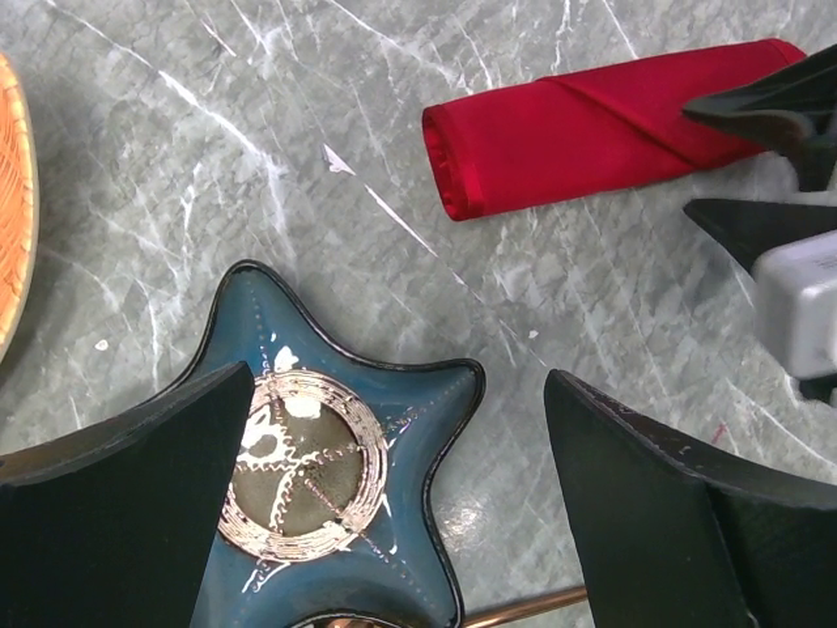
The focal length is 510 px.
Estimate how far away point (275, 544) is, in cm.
28.3
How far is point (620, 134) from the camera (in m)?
0.30
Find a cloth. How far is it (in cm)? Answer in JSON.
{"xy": [580, 134], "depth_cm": 29.9}
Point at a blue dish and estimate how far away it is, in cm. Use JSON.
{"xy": [387, 576], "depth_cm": 27.5}
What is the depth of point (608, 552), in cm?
9.9
